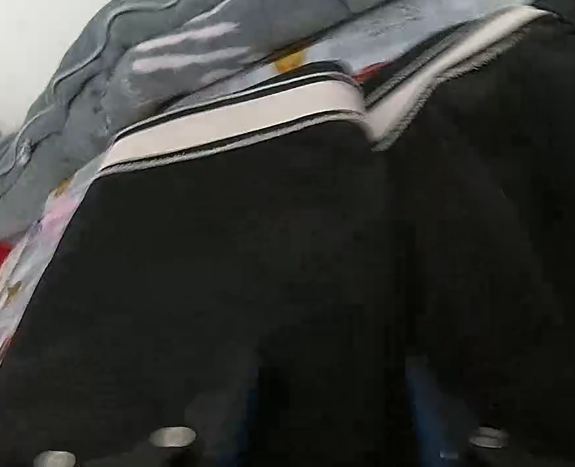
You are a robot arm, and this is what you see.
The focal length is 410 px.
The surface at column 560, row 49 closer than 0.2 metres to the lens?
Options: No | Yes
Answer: Yes
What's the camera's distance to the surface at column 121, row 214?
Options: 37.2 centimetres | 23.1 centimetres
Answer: 23.1 centimetres
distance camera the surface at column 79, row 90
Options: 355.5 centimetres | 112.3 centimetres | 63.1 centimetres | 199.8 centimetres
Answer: 63.1 centimetres
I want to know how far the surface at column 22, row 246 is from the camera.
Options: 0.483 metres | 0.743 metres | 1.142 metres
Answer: 0.743 metres
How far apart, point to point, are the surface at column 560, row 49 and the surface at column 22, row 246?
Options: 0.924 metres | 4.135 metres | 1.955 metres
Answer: 0.924 metres
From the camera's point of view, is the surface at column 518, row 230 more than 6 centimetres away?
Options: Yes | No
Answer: Yes
